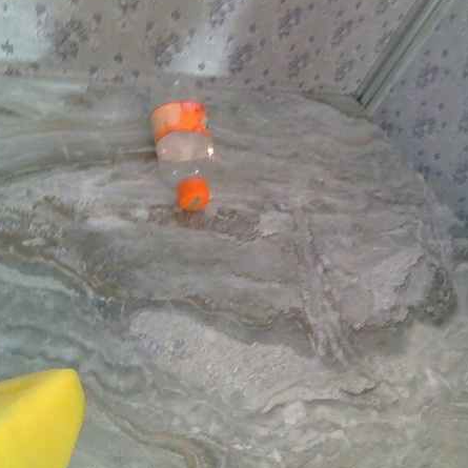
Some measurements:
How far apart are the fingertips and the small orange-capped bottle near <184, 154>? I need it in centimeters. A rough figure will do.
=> I'd put it at 34 centimeters.
